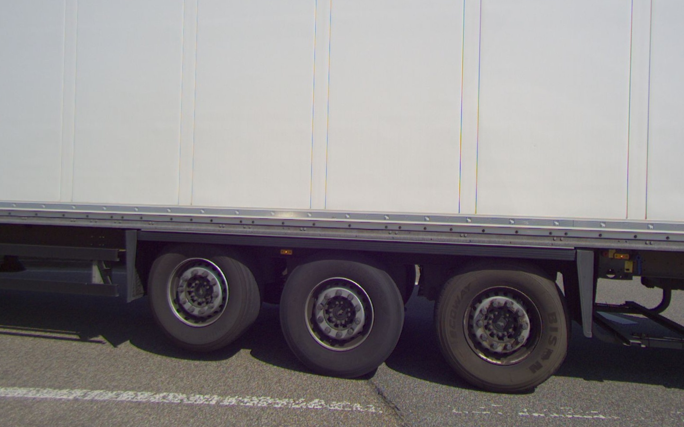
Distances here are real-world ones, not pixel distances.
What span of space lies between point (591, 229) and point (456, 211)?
107cm

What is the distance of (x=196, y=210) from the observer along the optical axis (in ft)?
13.4

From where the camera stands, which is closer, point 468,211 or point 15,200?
point 468,211

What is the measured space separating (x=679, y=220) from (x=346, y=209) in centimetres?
261

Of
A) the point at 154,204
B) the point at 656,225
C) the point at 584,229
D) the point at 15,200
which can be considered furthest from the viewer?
the point at 15,200

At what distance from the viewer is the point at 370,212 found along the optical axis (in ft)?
12.3

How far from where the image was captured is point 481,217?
3.57m

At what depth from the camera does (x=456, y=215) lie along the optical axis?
394 centimetres

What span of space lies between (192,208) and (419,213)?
6.46 ft

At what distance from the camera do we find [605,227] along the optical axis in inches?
143

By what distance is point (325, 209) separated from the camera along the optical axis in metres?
3.87

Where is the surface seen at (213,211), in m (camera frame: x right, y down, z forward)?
(-1.12, -0.01, 4.10)

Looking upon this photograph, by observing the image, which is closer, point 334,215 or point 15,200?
point 334,215

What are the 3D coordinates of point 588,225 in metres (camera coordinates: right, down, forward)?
(1.84, 0.08, 3.47)

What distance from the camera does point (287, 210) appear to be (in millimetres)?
3906

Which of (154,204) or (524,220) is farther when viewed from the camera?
(154,204)

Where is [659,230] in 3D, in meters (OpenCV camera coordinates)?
(2.46, 0.13, 3.59)

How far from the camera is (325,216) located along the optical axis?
3.91m

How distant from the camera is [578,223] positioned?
3.43m

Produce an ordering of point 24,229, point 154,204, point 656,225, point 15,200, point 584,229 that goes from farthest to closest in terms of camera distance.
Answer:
point 24,229 → point 15,200 → point 154,204 → point 584,229 → point 656,225

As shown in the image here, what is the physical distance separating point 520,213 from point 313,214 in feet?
5.63

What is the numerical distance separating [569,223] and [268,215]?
7.99 feet

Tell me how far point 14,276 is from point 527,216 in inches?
321
